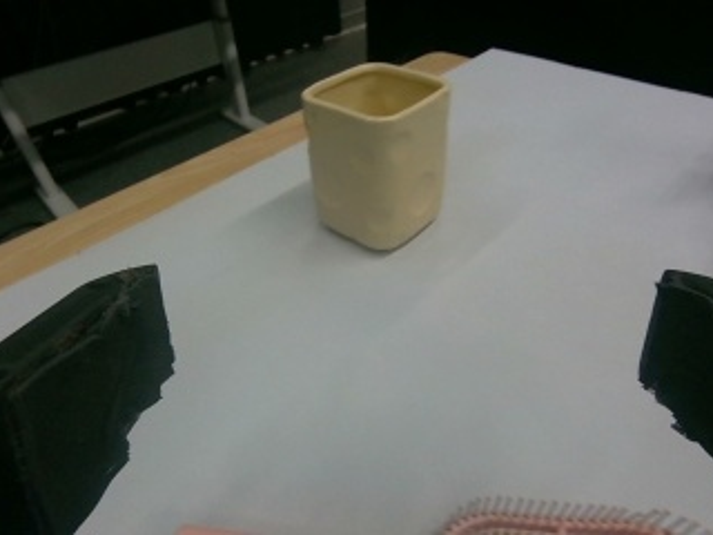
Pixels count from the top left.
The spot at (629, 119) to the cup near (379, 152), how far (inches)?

14 in

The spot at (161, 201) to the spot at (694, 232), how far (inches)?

18 in

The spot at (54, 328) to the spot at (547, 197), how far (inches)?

16 in

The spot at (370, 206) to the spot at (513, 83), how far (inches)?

14 in

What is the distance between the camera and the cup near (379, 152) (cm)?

30 cm

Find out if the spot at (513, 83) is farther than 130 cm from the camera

nope

